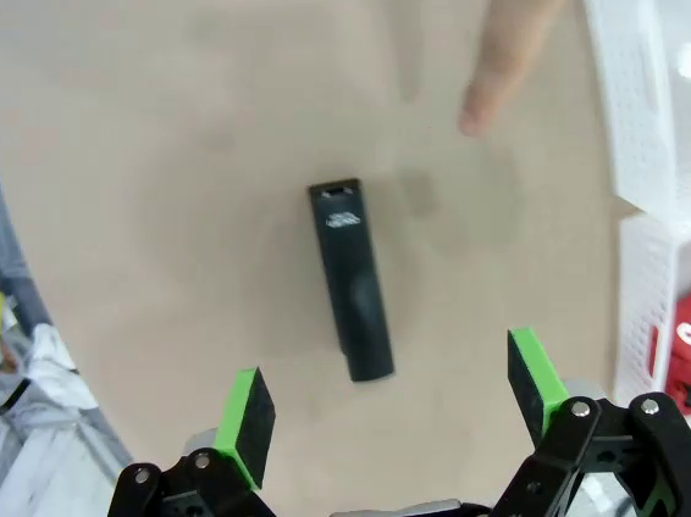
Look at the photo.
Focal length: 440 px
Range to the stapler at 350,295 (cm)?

24.4

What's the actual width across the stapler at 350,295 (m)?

0.029

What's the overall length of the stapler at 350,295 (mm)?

119

